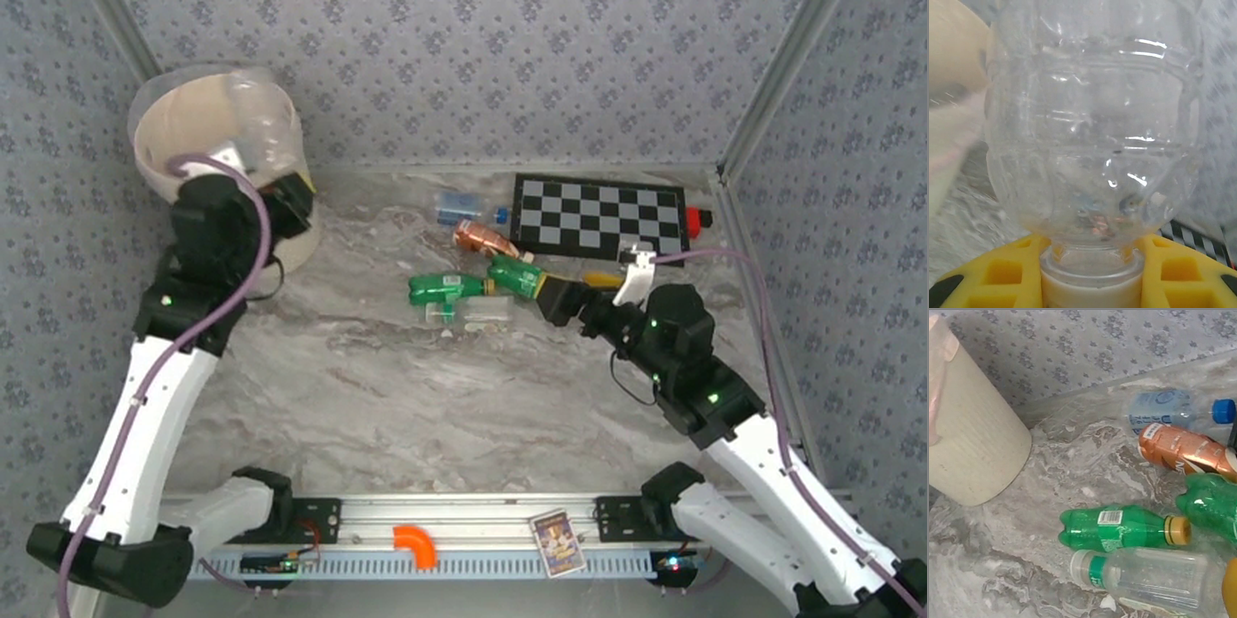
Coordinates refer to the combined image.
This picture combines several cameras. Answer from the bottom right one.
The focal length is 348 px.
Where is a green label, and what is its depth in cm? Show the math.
Pixel: (1097, 571)
Opposite edges: (1096, 586), (1098, 556)
Size in the image = sqrt((1098 - 1096)**2 + (586 - 556)**2) = 30 px
Real size ~ 3.3 cm
Distance = focal length * real size / size in the image = 348 * 3.3 / 30 = 38.3 cm
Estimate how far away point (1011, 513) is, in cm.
62.2
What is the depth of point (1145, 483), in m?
0.487
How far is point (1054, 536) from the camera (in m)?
0.523
